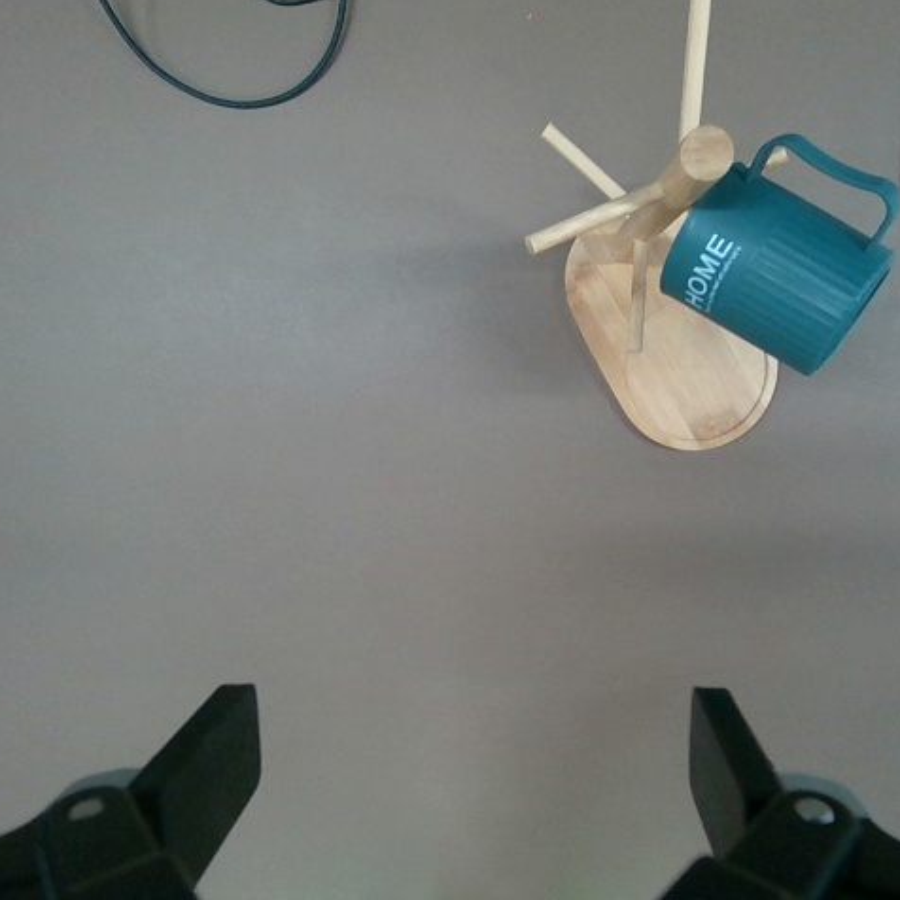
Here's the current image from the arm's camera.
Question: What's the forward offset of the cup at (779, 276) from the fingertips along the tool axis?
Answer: Looks like 21.7 cm.

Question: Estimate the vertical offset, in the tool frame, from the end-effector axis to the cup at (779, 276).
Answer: Move the gripper 13.3 cm up.

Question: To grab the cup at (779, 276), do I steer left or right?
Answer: Right, I think.

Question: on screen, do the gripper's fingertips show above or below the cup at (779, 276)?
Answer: In the photo, the gripper's fingertips are below the cup at (779, 276).

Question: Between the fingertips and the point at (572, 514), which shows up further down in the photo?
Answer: In the photo, the fingertips appear further down.

